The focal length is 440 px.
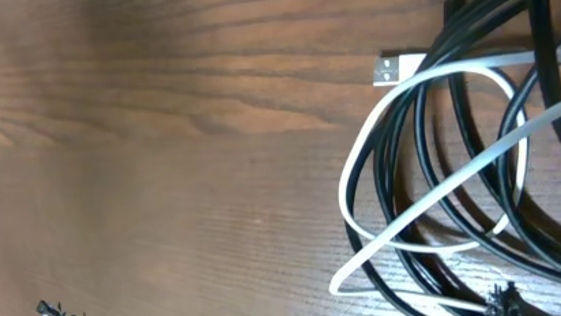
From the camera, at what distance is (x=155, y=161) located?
307 millimetres

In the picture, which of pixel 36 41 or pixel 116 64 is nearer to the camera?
pixel 116 64

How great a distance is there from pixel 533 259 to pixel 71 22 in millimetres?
348

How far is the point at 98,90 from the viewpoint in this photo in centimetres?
33.7

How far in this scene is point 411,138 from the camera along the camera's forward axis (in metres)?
0.205

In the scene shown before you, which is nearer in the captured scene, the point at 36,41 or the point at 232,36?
the point at 232,36

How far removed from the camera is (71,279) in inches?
15.29

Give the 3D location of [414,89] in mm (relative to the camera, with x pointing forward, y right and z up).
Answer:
(193, 58, 29)

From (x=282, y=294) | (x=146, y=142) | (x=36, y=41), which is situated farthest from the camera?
(x=36, y=41)

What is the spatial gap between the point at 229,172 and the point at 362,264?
9.9cm

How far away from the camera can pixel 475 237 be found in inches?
7.31

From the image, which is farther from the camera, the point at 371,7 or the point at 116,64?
the point at 116,64

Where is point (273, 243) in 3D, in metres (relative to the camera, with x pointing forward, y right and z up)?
(0.257, -0.004, -0.050)

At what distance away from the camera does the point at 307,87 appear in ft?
0.771

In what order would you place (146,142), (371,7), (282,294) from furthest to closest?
(146,142) → (282,294) → (371,7)

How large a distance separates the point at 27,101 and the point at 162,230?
7.70 inches

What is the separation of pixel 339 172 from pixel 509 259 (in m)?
0.088

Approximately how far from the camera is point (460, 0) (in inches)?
7.41

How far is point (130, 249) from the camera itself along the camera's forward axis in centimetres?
33.5

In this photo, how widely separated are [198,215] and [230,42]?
112 millimetres

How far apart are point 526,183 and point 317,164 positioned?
9.8 centimetres

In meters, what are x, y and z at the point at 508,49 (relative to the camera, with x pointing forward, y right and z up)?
(0.180, 0.092, 0.044)

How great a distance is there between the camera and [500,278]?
0.619 ft
